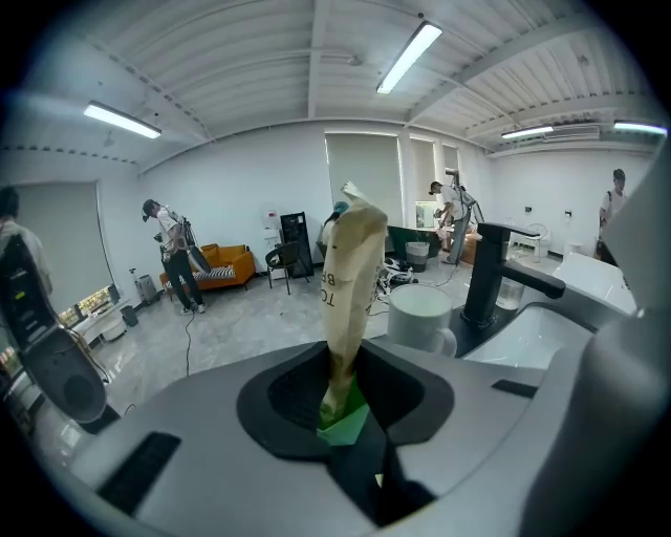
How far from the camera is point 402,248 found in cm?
269.0

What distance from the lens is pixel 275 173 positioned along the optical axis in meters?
2.370

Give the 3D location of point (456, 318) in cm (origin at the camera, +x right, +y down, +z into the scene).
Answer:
(22.9, 10.4, 25.2)

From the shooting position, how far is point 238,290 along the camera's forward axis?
228.1 cm

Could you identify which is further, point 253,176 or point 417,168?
point 417,168

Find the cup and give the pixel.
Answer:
(346, 421)

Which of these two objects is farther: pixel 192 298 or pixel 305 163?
pixel 305 163

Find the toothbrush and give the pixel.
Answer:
(350, 274)

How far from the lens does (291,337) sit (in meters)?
1.289

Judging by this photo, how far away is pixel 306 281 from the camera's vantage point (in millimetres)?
2396

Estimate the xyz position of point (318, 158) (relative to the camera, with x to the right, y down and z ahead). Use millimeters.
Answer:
(-329, -1844, 2462)

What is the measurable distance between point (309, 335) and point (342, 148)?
9.965 feet

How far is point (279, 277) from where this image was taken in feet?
8.526

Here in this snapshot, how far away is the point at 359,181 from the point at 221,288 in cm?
313.3

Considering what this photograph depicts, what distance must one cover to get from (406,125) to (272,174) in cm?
276.2

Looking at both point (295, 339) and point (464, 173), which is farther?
point (464, 173)

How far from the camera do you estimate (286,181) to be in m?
2.456

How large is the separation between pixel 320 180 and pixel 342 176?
43.0 cm

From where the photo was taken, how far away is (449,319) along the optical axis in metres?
0.155
